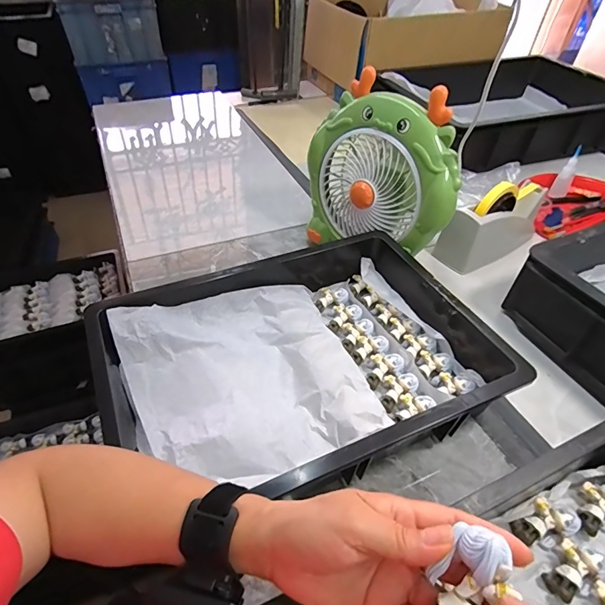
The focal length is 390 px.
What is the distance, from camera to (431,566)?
21.7 centimetres

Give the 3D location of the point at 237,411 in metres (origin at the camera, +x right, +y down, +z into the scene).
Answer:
(-0.070, 0.119, 0.417)

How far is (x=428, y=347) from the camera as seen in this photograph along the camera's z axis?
53.8cm

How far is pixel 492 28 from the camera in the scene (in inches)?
46.18

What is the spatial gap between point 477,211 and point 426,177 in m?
0.174

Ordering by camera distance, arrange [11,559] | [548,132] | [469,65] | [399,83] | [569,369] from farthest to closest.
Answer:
[469,65], [399,83], [548,132], [569,369], [11,559]

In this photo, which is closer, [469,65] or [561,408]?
[561,408]

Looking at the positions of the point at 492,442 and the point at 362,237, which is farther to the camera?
the point at 362,237

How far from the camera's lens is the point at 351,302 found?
1.955ft

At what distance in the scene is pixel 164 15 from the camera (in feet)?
7.106

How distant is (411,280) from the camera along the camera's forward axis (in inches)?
24.17

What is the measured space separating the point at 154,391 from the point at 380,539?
318mm

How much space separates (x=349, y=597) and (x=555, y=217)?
802 mm

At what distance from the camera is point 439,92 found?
19.83 inches

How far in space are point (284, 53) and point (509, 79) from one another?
2.261ft

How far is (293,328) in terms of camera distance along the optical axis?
541 mm

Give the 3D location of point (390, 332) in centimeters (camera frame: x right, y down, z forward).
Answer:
(12.3, 4.5, 56.1)

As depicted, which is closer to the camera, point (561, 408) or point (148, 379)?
point (148, 379)

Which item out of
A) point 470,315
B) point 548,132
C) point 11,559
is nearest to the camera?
point 11,559

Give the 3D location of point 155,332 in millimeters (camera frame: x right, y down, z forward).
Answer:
(-184, 38, 482)

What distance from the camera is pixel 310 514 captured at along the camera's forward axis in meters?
0.230

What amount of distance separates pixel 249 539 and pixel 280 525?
2.3 centimetres

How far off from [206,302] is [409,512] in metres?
0.383
